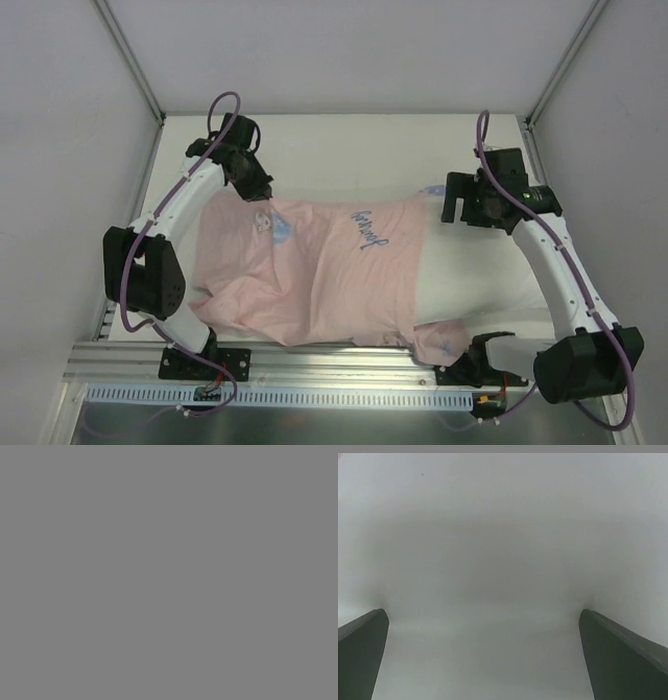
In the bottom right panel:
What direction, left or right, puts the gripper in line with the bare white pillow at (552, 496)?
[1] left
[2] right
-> [2]
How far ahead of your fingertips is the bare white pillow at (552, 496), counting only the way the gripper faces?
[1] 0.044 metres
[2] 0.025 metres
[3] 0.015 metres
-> [1]
